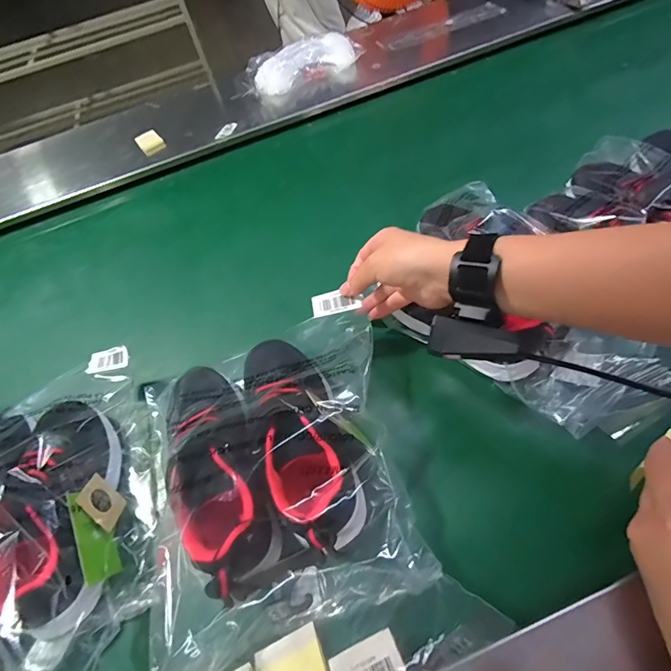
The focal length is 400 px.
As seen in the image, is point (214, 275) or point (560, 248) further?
point (214, 275)

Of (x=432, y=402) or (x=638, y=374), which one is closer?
(x=638, y=374)

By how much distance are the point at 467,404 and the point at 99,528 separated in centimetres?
36.9

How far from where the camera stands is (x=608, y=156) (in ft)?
1.753

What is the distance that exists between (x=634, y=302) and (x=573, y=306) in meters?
0.034

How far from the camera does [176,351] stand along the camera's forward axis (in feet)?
1.642

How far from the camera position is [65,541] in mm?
336

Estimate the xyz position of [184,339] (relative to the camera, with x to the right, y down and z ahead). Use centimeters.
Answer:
(-19.1, 0.6, 51.1)

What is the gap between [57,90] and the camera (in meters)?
2.050

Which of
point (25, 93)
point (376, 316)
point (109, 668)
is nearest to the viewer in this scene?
point (109, 668)

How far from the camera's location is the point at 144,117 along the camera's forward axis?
781 mm

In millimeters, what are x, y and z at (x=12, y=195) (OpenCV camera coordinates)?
(-1382, -601, 1727)

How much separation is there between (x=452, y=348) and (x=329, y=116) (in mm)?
586

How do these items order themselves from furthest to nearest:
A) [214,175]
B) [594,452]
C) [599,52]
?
[599,52] > [214,175] > [594,452]

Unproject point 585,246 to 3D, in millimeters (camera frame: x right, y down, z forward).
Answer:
(166, -59, 268)

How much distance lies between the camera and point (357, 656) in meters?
0.294

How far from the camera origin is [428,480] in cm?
37.8

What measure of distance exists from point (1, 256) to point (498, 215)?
720mm

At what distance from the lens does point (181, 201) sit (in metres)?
0.648

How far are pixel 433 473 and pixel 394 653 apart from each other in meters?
0.143

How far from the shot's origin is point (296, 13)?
4.259 feet

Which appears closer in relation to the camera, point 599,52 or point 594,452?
point 594,452

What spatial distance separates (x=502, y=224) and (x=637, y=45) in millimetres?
659
